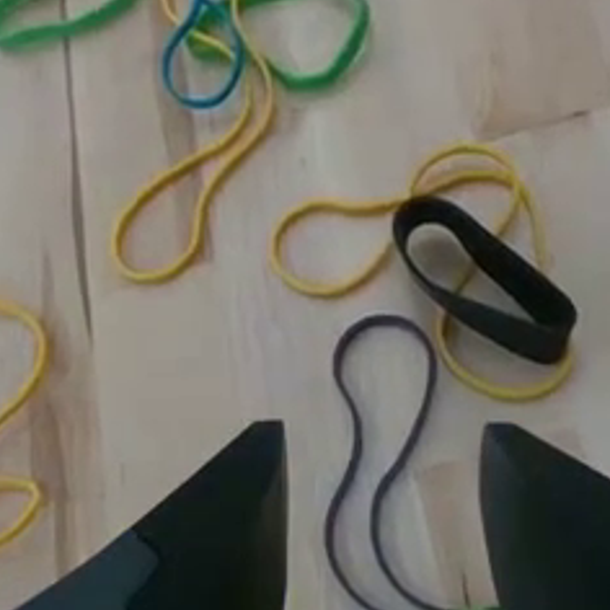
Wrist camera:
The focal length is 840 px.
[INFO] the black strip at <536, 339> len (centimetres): 5.9
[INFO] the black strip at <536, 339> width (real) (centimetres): 2.4
